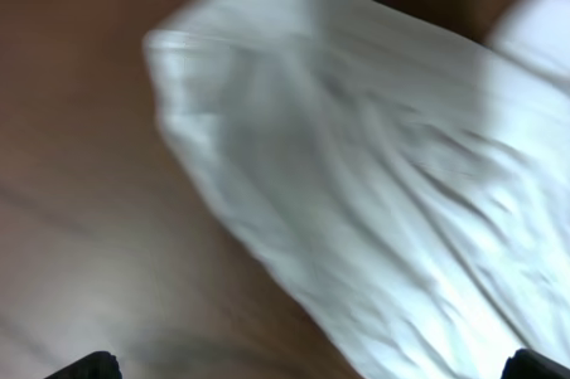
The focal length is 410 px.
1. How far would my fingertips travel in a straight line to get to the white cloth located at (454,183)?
20.7 cm.
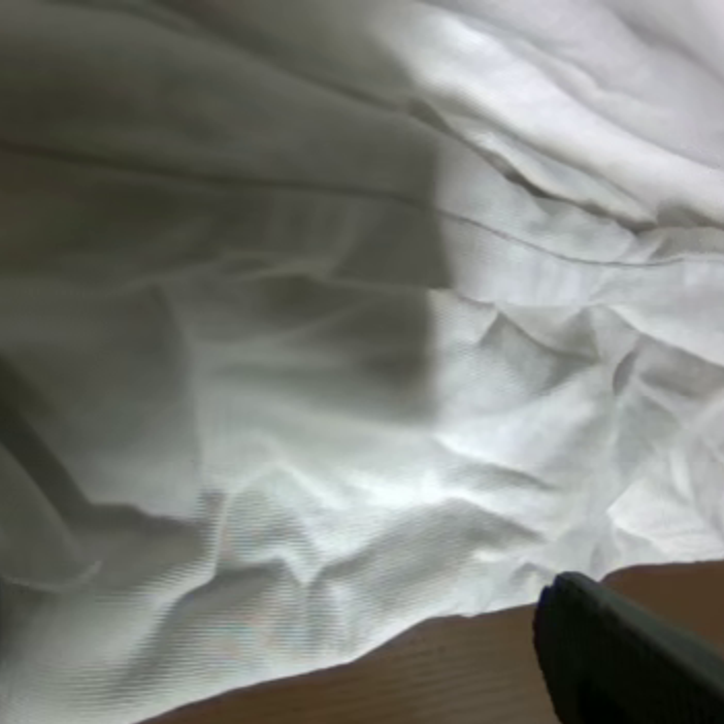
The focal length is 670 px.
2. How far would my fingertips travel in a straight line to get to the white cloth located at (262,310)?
4.4 cm.
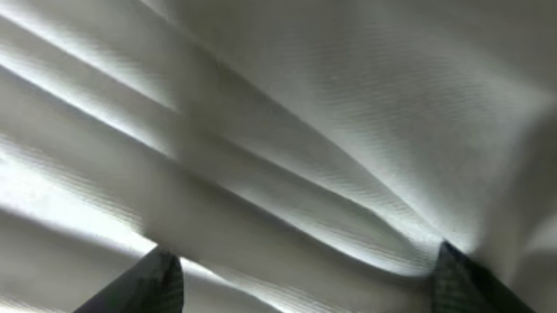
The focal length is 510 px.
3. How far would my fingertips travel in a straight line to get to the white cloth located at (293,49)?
4.7 cm.
